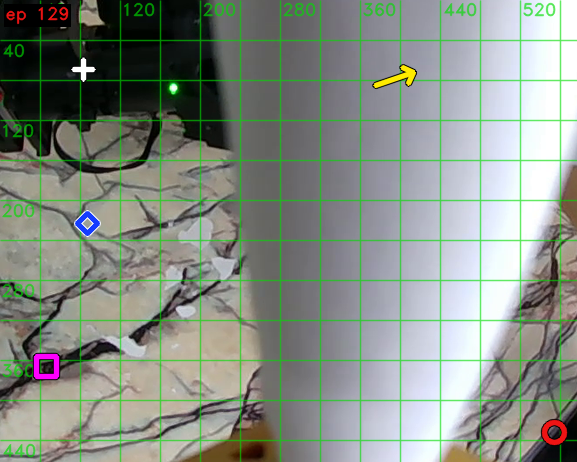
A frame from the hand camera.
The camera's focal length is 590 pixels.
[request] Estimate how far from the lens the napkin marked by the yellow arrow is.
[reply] From the lens, the napkin marked by the yellow arrow is about 3.7 centimetres away.
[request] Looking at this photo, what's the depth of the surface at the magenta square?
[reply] The surface at the magenta square has a depth from the camera of 37.5 centimetres.
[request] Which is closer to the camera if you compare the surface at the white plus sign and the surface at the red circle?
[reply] When the surface at the white plus sign and the surface at the red circle are compared by distance to the camera, the closer is the surface at the white plus sign.
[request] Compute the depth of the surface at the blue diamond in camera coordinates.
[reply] The surface at the blue diamond appears at a camera distance of 44.9 centimetres.
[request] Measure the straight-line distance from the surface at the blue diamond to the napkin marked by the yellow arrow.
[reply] Straight-line distance, the surface at the blue diamond to the napkin marked by the yellow arrow: 44.5 centimetres.
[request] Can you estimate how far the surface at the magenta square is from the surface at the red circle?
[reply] The vector from the surface at the red circle to the surface at the magenta square has a length of 47.7 centimetres.
